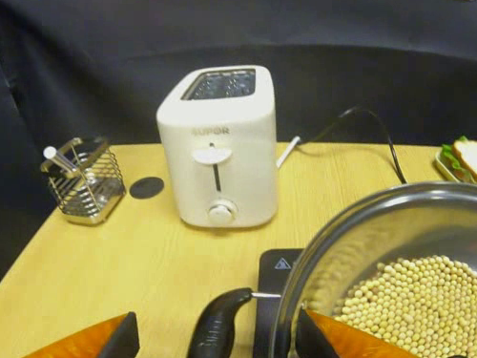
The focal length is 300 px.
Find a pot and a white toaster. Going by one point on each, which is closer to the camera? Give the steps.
Pot: at (465, 222), depth ≈ 19.2 cm
White toaster: at (218, 106), depth ≈ 27.7 cm
Compare the depths: 19.2 < 27.7
Closer: pot
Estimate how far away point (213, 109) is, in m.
0.273
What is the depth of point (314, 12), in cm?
43.2
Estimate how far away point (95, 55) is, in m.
0.495
